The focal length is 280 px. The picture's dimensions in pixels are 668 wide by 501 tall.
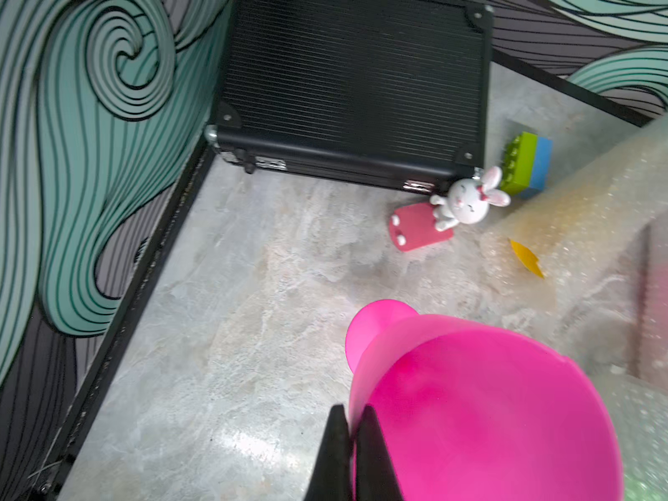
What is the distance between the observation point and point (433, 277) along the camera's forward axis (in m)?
0.336

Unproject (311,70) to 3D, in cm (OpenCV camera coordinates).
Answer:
(-2.4, -18.3, 31.0)

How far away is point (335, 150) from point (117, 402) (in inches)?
13.82

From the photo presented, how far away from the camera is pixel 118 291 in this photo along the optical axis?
367 mm

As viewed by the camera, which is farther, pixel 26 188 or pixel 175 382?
pixel 175 382

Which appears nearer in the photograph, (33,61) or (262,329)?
(33,61)

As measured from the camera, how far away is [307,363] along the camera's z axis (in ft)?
1.066

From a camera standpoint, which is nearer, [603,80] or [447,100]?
[447,100]

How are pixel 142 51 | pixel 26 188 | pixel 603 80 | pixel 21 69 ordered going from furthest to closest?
1. pixel 603 80
2. pixel 142 51
3. pixel 26 188
4. pixel 21 69

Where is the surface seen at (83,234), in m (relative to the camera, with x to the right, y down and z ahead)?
(-0.253, -0.015, 0.300)

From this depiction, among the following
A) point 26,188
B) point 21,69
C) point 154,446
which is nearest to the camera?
point 21,69

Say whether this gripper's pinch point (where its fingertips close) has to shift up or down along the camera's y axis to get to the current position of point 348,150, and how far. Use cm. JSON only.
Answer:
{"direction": "up", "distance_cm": 15.1}

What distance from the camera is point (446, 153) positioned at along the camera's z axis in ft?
0.967

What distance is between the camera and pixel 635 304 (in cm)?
33.2

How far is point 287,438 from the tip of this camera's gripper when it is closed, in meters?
0.270

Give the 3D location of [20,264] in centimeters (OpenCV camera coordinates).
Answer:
(-26.9, 1.1, 25.6)

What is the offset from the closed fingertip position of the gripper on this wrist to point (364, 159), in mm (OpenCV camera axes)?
(28, -142, 204)

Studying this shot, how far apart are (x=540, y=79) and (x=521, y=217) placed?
0.231m

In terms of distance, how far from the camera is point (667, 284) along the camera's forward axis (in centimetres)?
30.6

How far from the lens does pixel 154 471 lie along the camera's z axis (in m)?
0.311

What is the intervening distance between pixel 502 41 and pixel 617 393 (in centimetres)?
42.3

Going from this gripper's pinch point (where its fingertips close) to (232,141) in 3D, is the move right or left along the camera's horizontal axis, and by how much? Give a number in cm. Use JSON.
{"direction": "left", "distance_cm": 10.9}

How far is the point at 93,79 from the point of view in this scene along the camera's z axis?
0.253m

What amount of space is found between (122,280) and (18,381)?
123 millimetres

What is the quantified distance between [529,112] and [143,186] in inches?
19.58

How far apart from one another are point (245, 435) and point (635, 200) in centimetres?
46.3

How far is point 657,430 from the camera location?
0.797ft
